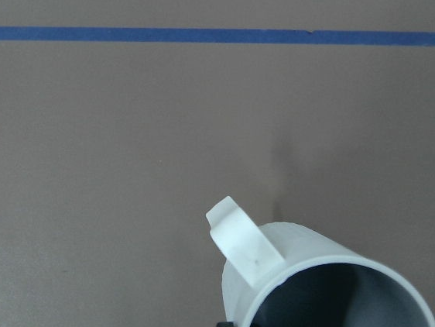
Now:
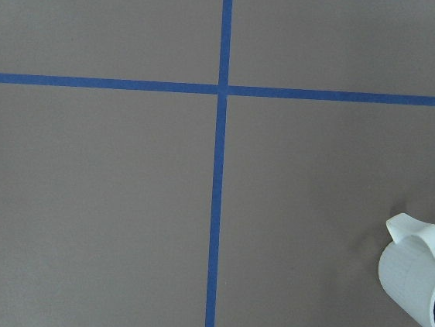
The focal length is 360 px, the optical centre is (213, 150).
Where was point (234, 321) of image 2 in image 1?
out of view
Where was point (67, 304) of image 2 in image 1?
out of view
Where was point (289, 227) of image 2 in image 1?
[56, 217]
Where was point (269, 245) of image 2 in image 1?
[33, 241]
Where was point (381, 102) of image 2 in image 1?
[173, 40]
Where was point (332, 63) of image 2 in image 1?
out of view
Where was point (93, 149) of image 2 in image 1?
out of view
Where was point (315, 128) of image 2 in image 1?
[82, 80]
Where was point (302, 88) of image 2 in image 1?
[59, 25]
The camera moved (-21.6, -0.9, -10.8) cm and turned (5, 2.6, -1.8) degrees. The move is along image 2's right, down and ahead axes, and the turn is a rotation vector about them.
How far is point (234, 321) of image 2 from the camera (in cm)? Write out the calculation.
Same point in image 1: out of view, so can't triangulate
Depth by eye ≈ 37.7 cm
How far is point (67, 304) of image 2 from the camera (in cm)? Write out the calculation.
Same point in image 1: out of view, so can't triangulate
Depth by eye ≈ 37.3 cm
